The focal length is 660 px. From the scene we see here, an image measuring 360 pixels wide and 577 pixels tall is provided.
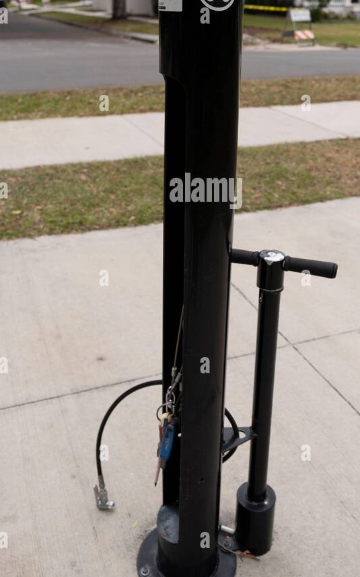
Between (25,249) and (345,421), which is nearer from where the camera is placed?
(345,421)

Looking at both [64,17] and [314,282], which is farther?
[64,17]

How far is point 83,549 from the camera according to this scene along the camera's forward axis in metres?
2.29

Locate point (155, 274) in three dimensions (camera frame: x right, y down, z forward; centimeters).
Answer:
(-16, -9, 415)

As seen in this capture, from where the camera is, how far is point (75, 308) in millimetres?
3759

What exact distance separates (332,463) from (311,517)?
30 centimetres

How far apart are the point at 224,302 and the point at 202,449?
17.1 inches

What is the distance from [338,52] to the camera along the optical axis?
54.5ft

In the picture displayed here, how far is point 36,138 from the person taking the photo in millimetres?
7277

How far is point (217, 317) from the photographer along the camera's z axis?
5.85 feet

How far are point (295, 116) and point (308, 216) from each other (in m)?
3.89

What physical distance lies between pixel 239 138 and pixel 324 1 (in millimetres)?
23735

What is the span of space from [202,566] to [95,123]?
21.6 feet

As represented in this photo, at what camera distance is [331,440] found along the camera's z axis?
2767 mm

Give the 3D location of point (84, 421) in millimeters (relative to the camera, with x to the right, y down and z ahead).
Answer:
(-403, 559, 2878)

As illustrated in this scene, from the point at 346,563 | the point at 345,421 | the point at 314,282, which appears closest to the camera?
the point at 346,563

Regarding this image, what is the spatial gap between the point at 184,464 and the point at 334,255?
2.78 m

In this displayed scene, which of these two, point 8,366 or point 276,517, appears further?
point 8,366

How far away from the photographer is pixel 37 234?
475 cm

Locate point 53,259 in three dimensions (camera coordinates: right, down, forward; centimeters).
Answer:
(-83, -20, 438)

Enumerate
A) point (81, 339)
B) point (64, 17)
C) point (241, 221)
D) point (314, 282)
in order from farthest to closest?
point (64, 17) > point (241, 221) > point (314, 282) > point (81, 339)

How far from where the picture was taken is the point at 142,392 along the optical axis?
3.09 m

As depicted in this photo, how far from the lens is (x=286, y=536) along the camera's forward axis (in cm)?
234
